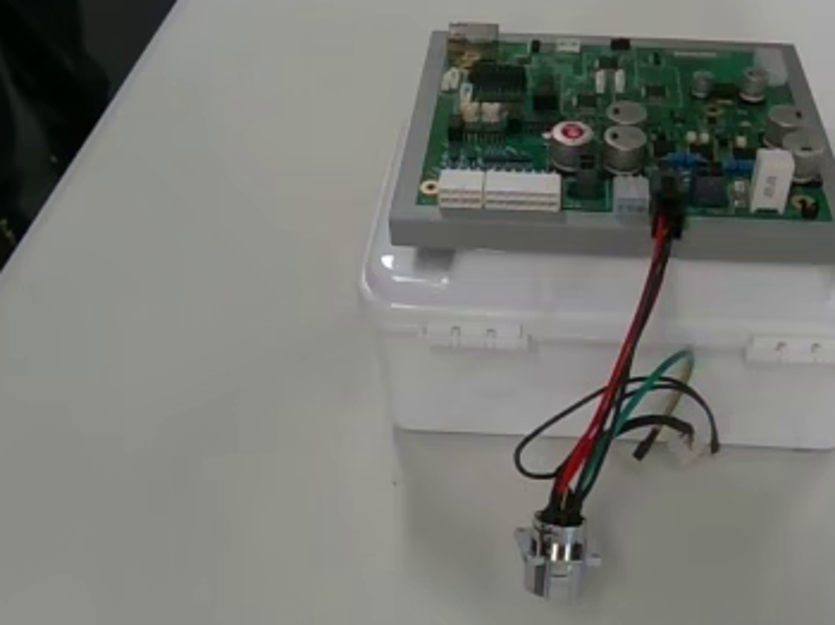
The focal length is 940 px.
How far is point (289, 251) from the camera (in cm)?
60.4
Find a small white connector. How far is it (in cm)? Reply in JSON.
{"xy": [497, 192], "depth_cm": 39.5}
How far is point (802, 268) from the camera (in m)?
0.408
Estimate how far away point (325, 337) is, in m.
0.549
